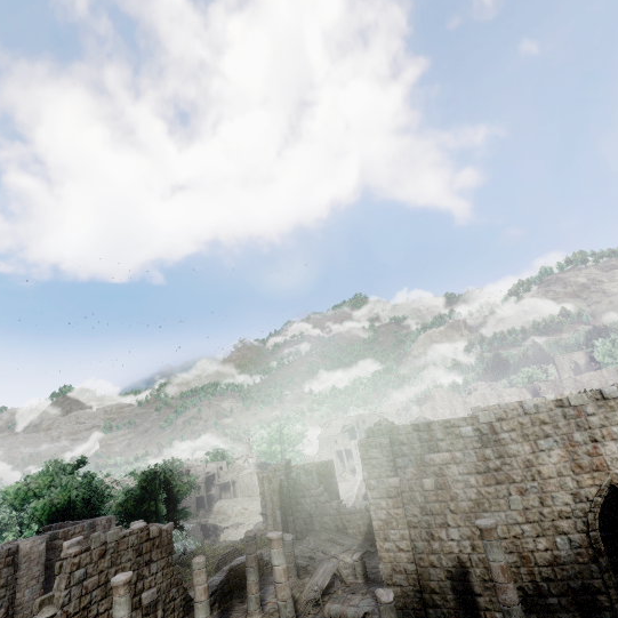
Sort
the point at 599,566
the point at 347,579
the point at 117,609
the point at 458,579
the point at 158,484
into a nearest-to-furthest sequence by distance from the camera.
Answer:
the point at 117,609, the point at 599,566, the point at 458,579, the point at 347,579, the point at 158,484

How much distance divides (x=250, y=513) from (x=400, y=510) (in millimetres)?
56817

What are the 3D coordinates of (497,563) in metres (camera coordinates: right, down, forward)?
(5.17, 7.09, 10.22)

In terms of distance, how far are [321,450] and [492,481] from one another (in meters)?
64.9

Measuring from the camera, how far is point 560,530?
482 inches

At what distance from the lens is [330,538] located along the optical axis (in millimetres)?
23011

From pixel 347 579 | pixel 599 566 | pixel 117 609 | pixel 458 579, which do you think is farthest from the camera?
pixel 347 579

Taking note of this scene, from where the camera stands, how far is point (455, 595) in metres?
12.9

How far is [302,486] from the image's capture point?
2543 cm

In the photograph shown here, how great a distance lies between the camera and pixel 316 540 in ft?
76.0

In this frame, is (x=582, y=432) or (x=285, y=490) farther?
(x=285, y=490)

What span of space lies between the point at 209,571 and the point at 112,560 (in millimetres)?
18958

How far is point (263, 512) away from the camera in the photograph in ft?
118

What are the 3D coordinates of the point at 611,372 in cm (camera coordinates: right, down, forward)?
(4101, 902, 5073)

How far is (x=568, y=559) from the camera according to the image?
39.3 feet

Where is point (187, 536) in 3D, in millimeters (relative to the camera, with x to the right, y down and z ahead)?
(-21781, 41089, 64890)

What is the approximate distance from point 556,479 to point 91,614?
16396 millimetres

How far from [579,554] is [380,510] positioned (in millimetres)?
6283

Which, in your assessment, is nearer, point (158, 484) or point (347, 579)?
point (347, 579)

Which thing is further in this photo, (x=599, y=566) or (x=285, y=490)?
(x=285, y=490)

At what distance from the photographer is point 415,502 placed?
14.0 m

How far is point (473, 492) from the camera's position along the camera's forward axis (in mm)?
13390

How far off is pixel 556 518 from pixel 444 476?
353cm
